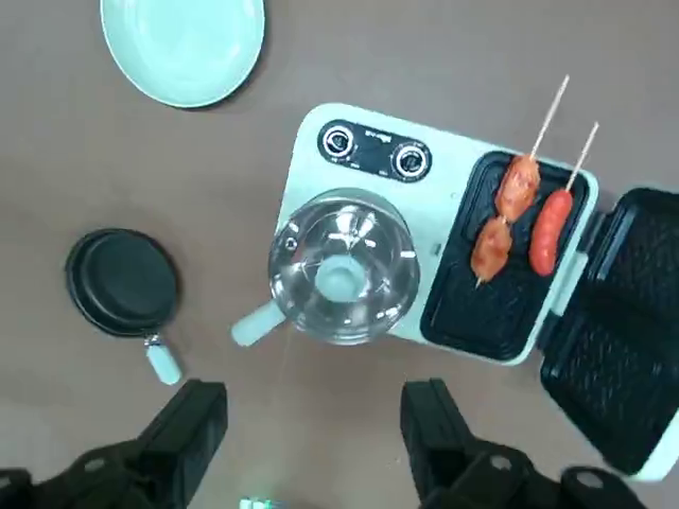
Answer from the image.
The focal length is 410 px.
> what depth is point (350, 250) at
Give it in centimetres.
41.2 centimetres
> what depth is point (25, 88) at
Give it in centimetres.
54.0 centimetres
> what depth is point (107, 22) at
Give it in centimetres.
49.1 centimetres
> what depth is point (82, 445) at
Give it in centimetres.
69.7 centimetres
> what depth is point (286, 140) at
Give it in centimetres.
53.5 centimetres
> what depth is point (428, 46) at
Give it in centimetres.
49.2 centimetres
